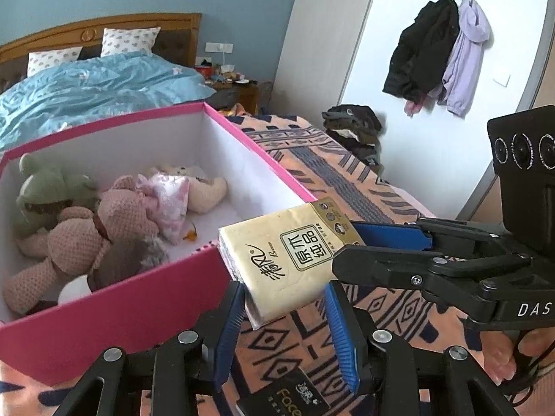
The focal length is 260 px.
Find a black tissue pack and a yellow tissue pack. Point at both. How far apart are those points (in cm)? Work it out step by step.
Black tissue pack: pixel (280, 409), depth ≈ 16.3 cm
Yellow tissue pack: pixel (289, 257), depth ≈ 12.8 cm
Gap in the image plane ≈ 12.7 cm
Depth gap = 16.3 − 12.8 = 3.5 cm
Straight-line distance = √(gap in the image plane² + depth gap²) = √(12.7² + 3.5²) = 13.2 cm
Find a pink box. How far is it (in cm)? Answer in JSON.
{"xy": [86, 321], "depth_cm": 11.5}
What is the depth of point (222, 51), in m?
1.841
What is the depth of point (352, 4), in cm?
135.7
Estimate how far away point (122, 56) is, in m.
1.145
